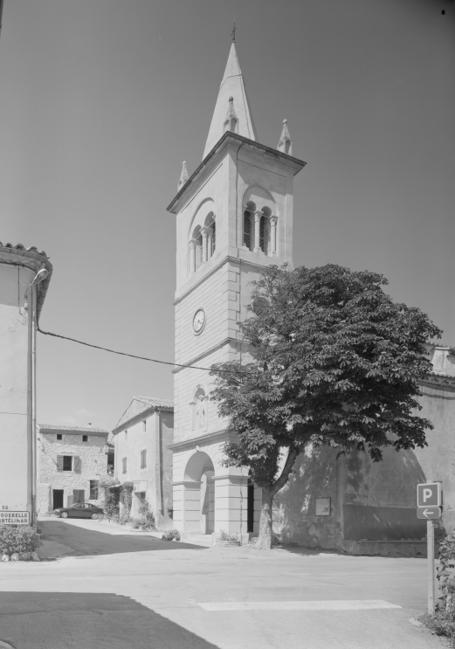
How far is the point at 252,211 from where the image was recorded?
2922cm

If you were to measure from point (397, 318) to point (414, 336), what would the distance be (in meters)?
0.74

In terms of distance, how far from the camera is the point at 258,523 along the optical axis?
25.9 metres

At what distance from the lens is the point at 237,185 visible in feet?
93.2

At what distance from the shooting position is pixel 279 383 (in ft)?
66.9

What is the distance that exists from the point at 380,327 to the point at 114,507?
98.9ft

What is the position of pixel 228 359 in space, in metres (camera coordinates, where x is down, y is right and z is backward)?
(1.38, 0.04, -25.66)

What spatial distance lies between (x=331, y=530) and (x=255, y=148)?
645 inches

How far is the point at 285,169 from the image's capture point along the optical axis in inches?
1198

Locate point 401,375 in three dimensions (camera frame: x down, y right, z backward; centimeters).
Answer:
(145, 497, -1855)

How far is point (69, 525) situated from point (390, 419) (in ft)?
74.6

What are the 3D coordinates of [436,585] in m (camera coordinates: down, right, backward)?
(4.99, 3.99, -12.42)

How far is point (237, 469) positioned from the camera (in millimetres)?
24934

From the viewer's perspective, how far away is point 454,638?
8164mm

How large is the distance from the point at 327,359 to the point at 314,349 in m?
0.60

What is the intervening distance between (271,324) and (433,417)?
819 cm

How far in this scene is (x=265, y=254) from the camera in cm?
2863

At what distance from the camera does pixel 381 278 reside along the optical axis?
20.7 meters

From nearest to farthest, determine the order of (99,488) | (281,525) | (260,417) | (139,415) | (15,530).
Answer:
(15,530) < (260,417) < (281,525) < (139,415) < (99,488)

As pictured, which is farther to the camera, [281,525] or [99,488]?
[99,488]

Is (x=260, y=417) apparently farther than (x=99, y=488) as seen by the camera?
No

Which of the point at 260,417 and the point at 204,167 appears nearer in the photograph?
the point at 260,417

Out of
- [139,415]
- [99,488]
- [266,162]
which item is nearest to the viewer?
[266,162]
